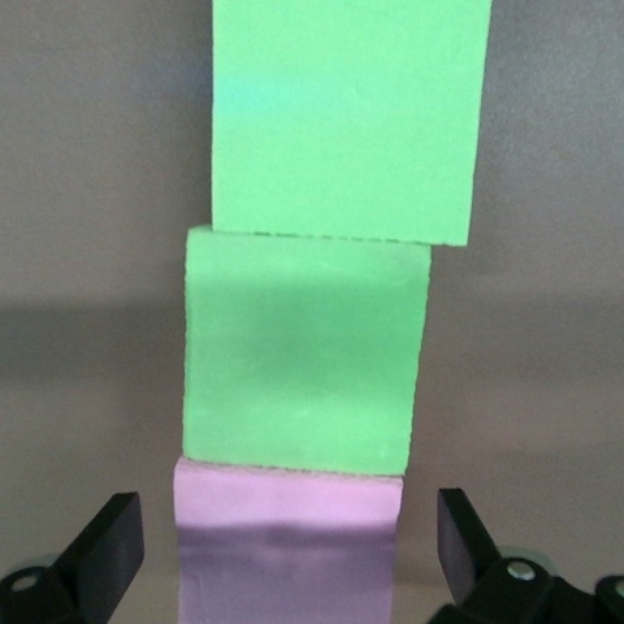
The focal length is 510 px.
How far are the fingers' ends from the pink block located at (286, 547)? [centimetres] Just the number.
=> 2.0
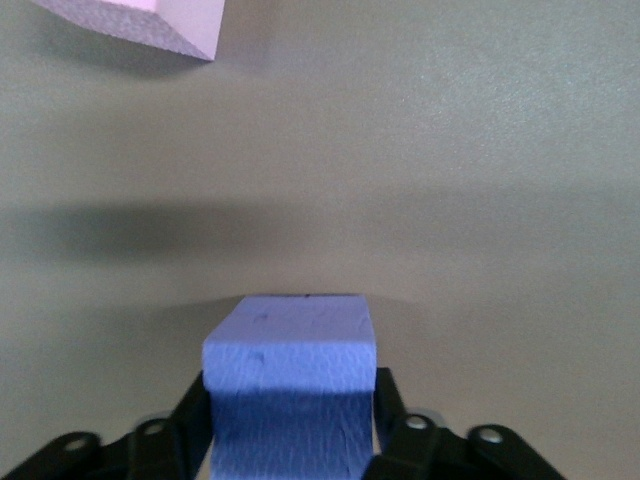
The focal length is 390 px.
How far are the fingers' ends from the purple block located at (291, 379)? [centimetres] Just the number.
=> 4.1
